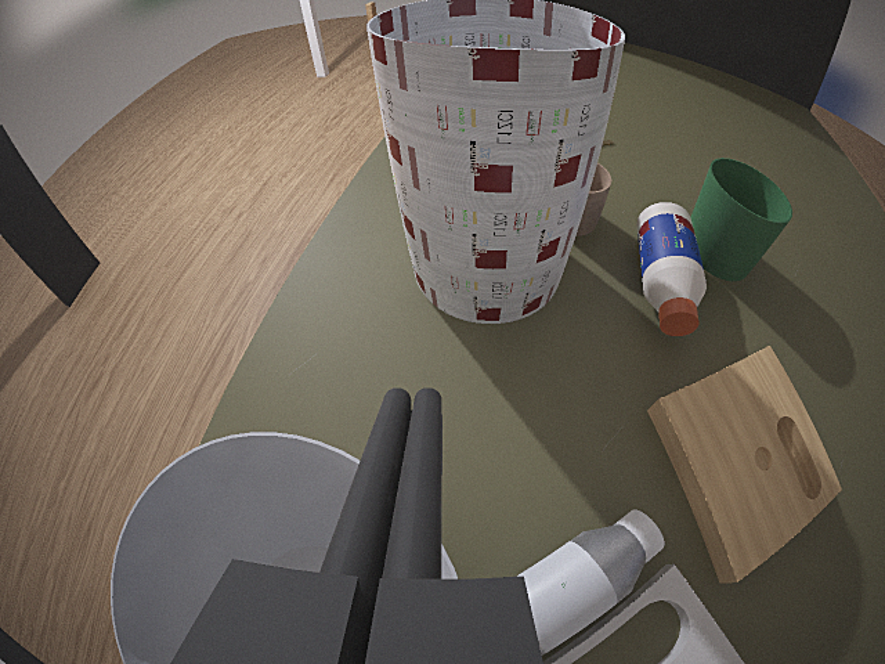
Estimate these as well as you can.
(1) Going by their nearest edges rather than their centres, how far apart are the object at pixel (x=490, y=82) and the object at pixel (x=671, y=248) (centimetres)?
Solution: 6.2
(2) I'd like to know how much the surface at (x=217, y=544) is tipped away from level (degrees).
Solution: 53
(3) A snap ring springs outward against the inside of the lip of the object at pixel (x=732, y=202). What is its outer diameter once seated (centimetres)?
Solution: 8.4
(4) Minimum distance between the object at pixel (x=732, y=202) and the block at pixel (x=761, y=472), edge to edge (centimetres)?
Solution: 8.1
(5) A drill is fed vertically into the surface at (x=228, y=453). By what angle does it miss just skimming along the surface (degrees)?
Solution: 12
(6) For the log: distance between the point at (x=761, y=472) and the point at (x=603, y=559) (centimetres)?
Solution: 13.7
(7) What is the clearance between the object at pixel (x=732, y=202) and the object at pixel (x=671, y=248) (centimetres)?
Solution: 0.9
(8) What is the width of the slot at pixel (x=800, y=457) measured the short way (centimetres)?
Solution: 2.4
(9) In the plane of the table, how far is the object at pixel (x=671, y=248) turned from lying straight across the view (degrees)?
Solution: 76
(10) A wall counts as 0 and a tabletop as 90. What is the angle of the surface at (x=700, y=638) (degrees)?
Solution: 90
